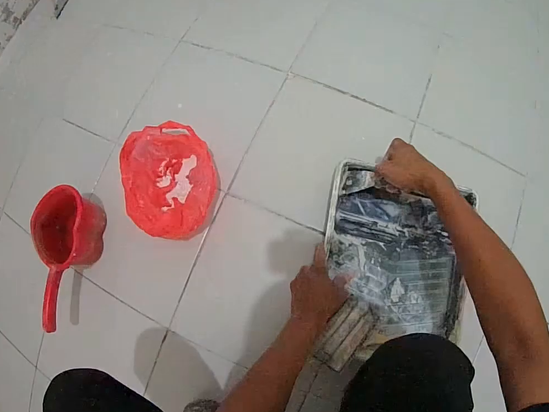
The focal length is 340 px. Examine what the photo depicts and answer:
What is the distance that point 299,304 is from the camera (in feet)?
1.761

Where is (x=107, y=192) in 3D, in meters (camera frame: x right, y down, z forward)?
(-0.377, -0.029, 0.700)

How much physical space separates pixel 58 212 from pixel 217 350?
1.317 ft

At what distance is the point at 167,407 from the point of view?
0.600m

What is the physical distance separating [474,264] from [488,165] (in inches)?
15.99

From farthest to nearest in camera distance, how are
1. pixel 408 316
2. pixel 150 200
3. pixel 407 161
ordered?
1. pixel 150 200
2. pixel 408 316
3. pixel 407 161

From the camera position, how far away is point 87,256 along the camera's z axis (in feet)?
2.004

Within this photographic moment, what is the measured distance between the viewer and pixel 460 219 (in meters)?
0.391

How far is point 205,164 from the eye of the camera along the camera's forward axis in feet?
2.066

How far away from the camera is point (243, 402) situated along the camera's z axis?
336 millimetres

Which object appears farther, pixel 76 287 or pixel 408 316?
pixel 76 287

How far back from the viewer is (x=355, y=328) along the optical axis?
52.6 centimetres

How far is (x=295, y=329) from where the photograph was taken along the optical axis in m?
0.479

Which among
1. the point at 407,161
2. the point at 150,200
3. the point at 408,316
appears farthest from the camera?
the point at 150,200

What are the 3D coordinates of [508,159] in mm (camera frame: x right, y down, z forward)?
(536, -108, 648)

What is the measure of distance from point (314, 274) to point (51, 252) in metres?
0.499

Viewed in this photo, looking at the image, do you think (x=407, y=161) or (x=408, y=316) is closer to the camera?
(x=407, y=161)

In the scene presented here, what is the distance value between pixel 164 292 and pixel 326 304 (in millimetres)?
331

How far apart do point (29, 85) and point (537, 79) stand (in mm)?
1477

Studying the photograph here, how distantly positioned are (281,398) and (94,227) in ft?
1.618

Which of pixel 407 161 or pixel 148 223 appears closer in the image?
pixel 407 161

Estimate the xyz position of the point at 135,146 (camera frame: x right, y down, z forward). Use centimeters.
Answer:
(-27.8, -11.6, 63.1)

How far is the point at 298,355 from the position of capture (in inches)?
16.67
